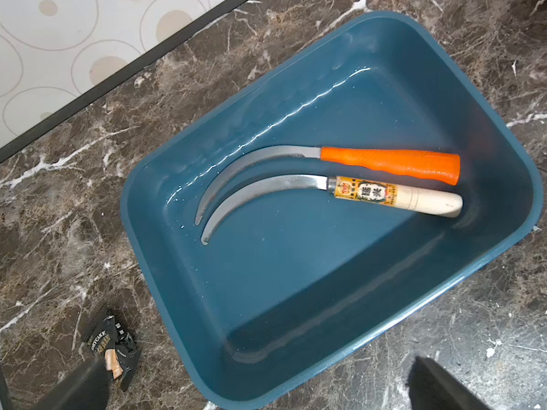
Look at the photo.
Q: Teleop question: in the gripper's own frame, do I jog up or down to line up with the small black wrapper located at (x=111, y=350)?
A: down
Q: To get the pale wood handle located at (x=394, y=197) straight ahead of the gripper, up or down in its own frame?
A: down
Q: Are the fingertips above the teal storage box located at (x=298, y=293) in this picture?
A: no
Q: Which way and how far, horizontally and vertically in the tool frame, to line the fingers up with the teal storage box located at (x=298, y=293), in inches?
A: 1.7 in right, 5.9 in down
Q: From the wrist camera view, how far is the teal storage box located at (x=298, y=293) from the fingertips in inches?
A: 9.8 in
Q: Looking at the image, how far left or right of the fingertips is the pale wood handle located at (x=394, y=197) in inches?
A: 5.5 in right
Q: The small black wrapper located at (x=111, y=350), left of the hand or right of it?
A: left
